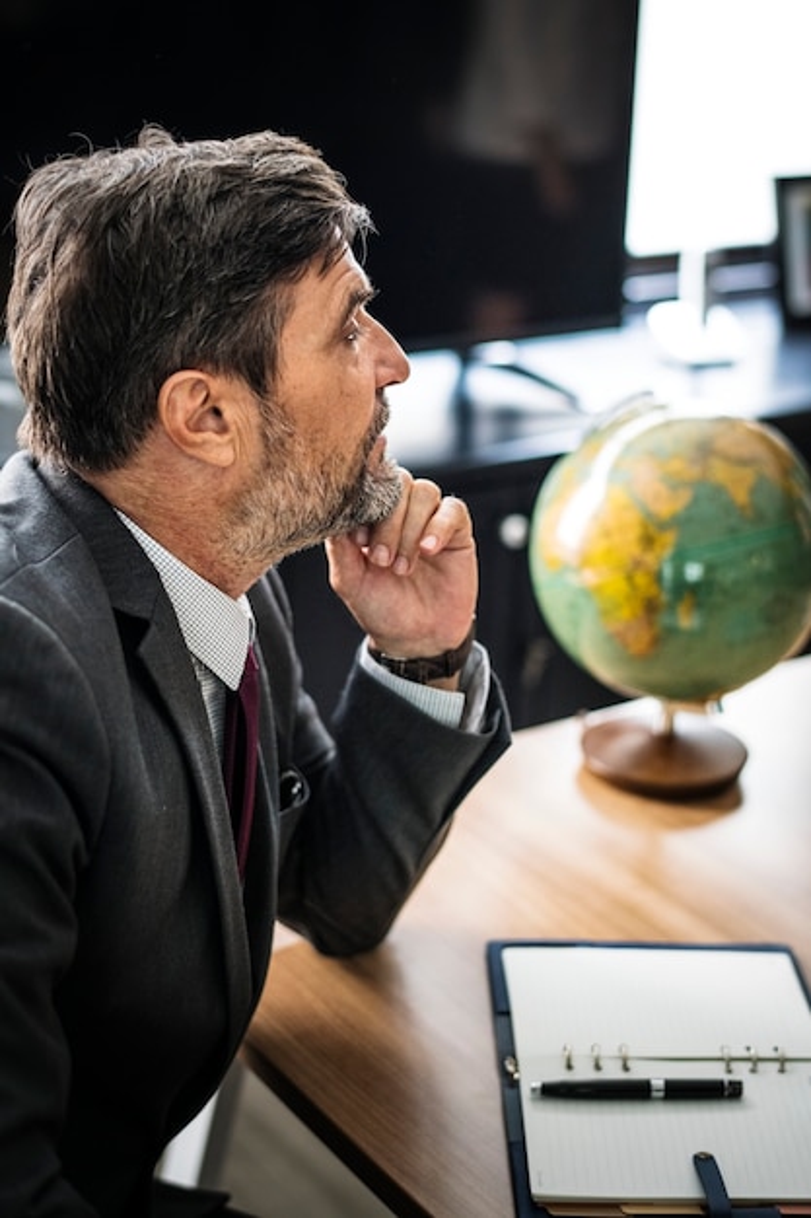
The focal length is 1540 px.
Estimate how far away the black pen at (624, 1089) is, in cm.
114.6
